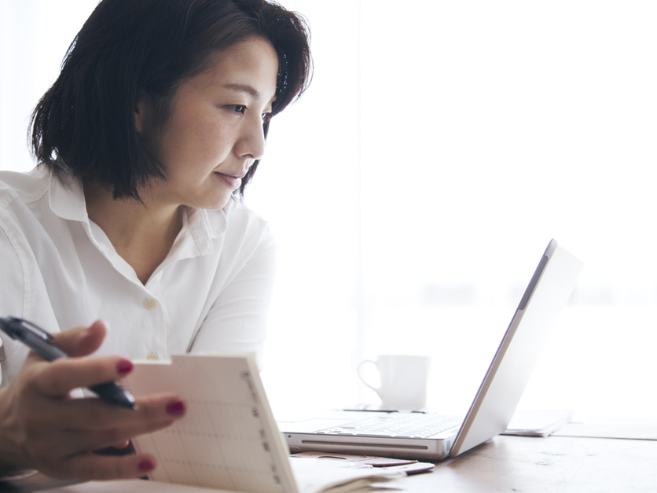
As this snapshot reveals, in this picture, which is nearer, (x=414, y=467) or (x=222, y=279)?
(x=414, y=467)

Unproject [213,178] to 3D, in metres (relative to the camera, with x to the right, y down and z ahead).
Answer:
(-0.19, -0.11, 1.10)

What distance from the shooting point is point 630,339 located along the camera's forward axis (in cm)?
190

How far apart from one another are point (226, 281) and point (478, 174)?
112cm

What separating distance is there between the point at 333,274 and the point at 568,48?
1007 millimetres

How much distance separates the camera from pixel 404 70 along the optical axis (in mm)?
2204

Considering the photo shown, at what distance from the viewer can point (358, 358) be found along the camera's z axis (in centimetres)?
218

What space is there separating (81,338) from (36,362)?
0.10ft

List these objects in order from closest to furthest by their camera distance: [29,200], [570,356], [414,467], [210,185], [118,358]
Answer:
[118,358] → [414,467] → [29,200] → [210,185] → [570,356]

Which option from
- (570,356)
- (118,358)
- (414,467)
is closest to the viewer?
(118,358)

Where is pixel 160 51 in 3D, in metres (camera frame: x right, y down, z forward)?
(-0.26, -0.30, 1.02)

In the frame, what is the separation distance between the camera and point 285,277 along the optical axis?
7.42 feet

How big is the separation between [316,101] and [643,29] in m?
1.02

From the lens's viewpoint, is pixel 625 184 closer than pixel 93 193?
No

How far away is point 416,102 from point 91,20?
131 cm

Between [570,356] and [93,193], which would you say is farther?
[570,356]

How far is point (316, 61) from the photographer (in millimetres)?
2296

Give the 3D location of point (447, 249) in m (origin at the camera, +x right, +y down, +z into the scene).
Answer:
(0.37, 0.01, 2.10)

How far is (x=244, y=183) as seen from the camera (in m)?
1.35

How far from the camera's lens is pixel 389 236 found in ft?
7.10

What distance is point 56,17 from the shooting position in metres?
2.61

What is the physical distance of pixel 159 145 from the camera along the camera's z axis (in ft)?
3.49

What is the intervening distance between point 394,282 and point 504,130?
1.91 ft
